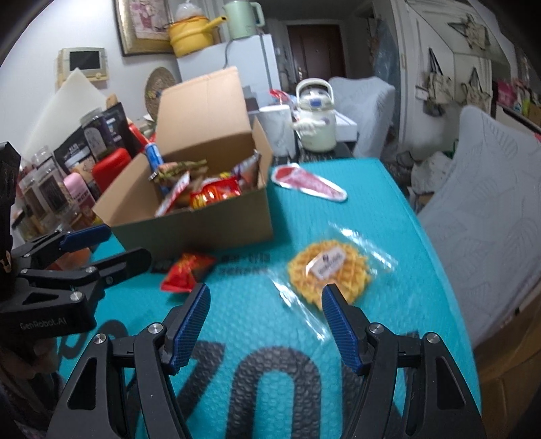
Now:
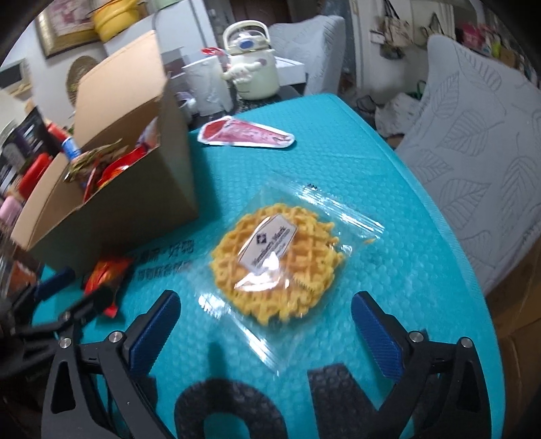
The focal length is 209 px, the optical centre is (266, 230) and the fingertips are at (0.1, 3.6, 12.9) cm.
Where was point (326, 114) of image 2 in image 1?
[371, 178]
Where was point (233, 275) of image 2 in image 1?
[305, 278]
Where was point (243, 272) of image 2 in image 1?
[311, 277]
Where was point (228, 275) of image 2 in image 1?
[301, 277]
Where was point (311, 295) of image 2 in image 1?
[351, 295]
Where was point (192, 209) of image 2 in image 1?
[271, 233]
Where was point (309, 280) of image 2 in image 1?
[350, 286]
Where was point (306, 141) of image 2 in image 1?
[354, 198]
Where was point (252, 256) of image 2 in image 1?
[319, 267]
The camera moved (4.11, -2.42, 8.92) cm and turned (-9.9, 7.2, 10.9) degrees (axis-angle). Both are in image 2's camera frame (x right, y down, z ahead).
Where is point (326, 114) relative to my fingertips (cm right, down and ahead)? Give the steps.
In image 1: (371, 178)
Lens distortion: too large to triangulate
Estimated depth ≈ 26.2 cm
Right of the camera ≈ 8.9 cm
Down from the camera ≈ -16.9 cm
From the fingertips = (right, down, depth) - fingertips = (8.9, -16.9, 26.2) - (0.1, 3.6, 12.9) = (8.8, -20.5, 13.3) cm
Between the fingers? no
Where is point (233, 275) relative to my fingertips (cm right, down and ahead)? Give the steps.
In image 1: (305, 278)
Lens distortion: small
Without the rotation = (305, 278) rotated by (9.9, -7.2, -10.9) degrees = (283, 235)
Disparity in x = 283 - 233 = 50 px
Pixels from centre = 283 - 266 = 17 px
Depth = (focal length × move right - pixels from centre × move ahead) / disparity = (209 × 4.11 - 17 × 8.92) / 50 = (858.99 - 151.64) / 50 = 707.35 / 50 = 14.1 cm
Right of the camera = (x - centre x) × depth / focal length = (233 - 266) × 14.1 / 209 = -2.2 cm
Down from the camera = (y - centre y) × depth / focal length = (275 - 230) × 14.1 / 209 = 3.0 cm
From the fingertips = (right, down, depth) - fingertips = (-2.2, 3.0, 14.1) - (0.1, 3.6, 12.9) = (-2.3, -0.6, 1.2) cm
Between the fingers? maybe
